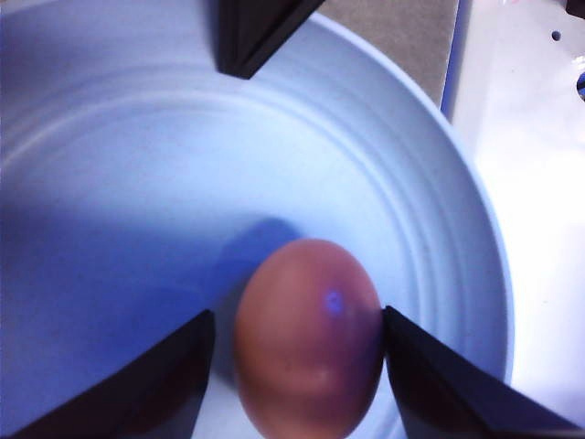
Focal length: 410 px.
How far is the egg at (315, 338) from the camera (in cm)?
11.1
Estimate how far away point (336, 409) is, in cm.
10.3
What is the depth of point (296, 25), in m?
0.113
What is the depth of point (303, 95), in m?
0.150
